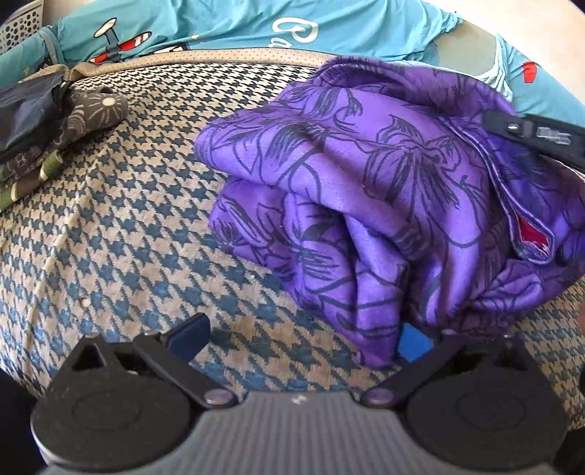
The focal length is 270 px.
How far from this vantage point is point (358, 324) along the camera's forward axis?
0.137 metres

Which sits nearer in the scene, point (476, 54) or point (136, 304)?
point (136, 304)

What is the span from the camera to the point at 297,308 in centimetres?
17.0

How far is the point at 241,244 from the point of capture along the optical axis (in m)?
0.176

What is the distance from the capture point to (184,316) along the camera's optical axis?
158 mm

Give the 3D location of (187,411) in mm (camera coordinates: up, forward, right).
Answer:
(-38, 53, -27)

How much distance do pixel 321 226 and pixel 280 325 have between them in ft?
0.215

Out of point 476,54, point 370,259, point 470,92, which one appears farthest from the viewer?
point 476,54

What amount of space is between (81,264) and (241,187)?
14.1 centimetres

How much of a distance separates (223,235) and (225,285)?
0.035 metres

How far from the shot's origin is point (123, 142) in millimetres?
236

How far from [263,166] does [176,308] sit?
10.5 centimetres

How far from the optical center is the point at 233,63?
1.184 ft

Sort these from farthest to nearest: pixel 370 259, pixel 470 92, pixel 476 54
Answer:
pixel 476 54 > pixel 470 92 > pixel 370 259

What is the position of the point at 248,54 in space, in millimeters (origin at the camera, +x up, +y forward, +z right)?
(327, 358, -83)

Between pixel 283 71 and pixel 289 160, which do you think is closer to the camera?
pixel 289 160

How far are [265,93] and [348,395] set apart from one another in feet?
1.135

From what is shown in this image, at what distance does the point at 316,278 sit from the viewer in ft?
0.480

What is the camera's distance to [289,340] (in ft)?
0.519

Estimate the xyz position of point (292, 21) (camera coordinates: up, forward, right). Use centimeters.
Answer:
(38.7, 33.4, -1.1)

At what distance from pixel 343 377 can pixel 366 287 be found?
0.192 feet

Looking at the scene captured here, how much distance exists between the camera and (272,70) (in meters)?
0.343

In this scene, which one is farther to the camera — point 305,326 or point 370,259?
point 305,326
